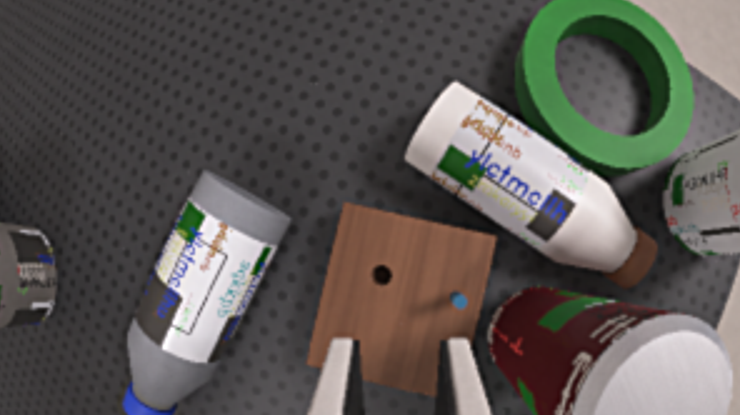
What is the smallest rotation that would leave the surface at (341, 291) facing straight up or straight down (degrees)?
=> 0
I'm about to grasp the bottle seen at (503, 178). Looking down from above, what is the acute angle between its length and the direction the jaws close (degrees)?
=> 34
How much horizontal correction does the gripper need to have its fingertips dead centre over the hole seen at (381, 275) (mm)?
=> 22
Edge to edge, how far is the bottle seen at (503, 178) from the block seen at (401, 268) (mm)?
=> 6
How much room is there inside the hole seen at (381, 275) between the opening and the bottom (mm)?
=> 13
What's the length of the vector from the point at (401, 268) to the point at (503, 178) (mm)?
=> 64
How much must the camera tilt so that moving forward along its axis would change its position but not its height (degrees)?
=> 81
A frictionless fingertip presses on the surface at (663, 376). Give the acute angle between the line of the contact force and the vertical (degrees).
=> 0
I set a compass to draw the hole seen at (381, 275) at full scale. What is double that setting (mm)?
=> 10
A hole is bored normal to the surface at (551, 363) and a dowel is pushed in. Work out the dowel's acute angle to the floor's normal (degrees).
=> 90
